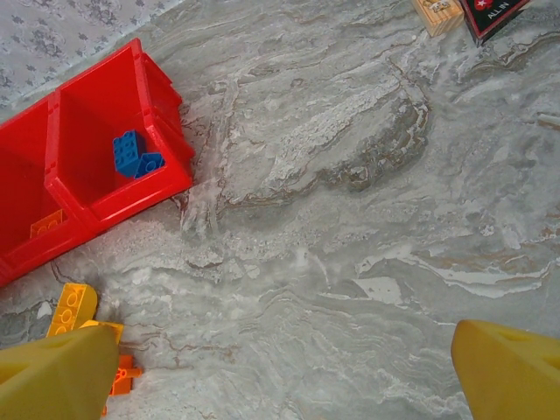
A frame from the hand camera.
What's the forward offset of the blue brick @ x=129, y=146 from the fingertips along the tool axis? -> ~31.7 cm
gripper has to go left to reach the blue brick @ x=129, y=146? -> yes
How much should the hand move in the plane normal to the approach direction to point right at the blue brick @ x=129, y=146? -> left by 17.5 cm, down by 2.9 cm
